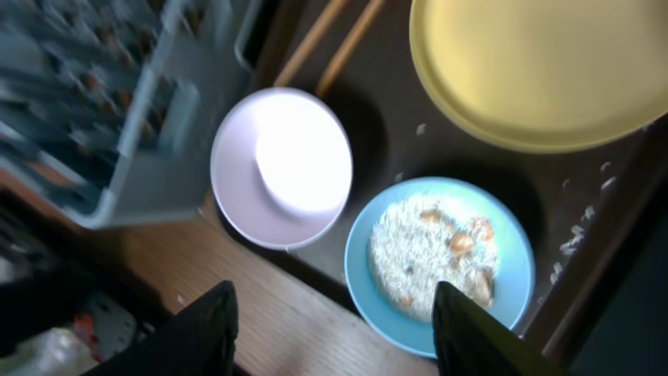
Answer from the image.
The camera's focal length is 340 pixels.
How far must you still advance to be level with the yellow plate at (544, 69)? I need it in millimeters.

Roughly 180 mm.

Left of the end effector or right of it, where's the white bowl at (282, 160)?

I'd say left.

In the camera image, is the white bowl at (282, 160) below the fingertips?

No.

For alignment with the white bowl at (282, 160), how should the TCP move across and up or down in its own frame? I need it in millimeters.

Aligning the claw with the white bowl at (282, 160) in the gripper's frame takes 45 mm to the left and 34 mm down.

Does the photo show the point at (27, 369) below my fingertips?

Yes.

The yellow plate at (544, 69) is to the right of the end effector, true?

yes

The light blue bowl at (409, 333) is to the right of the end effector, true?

yes

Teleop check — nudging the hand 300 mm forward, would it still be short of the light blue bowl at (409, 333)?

no

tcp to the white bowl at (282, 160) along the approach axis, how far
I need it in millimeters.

That'd be 215 mm.

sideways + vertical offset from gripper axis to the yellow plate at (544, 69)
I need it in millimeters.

Move 150 mm to the right and 48 mm up.

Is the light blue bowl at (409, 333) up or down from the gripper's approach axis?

It's down in the gripper's frame.

